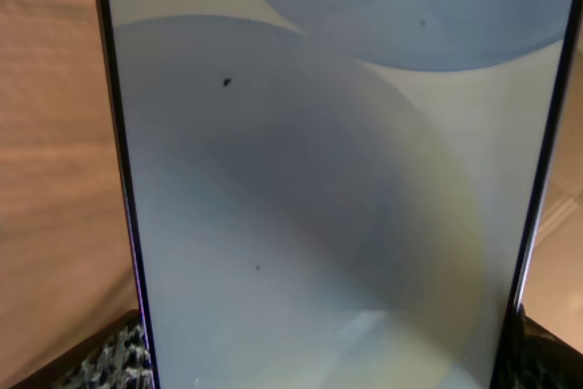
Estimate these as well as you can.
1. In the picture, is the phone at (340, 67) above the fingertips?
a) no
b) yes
b
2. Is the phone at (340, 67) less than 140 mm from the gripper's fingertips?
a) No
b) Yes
b
